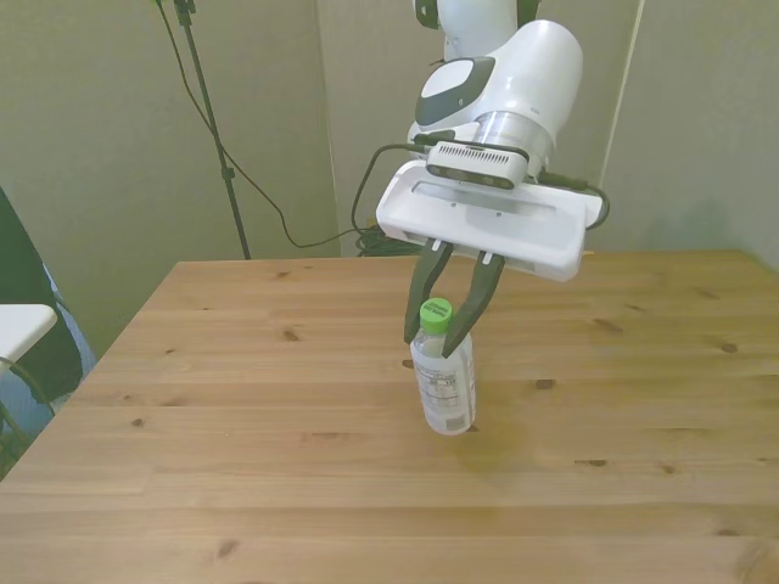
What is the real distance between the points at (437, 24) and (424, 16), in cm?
3.1
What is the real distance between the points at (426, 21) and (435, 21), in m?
0.015
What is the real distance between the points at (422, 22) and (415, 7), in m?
0.028
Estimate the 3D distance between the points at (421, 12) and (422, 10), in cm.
0.4
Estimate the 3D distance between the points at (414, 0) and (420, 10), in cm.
1.8
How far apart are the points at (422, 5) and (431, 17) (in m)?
0.025
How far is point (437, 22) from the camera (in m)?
0.817
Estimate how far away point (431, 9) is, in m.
0.787
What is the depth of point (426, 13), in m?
0.800
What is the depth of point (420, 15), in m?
0.808
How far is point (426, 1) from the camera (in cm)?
78.0
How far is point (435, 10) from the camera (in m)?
0.790
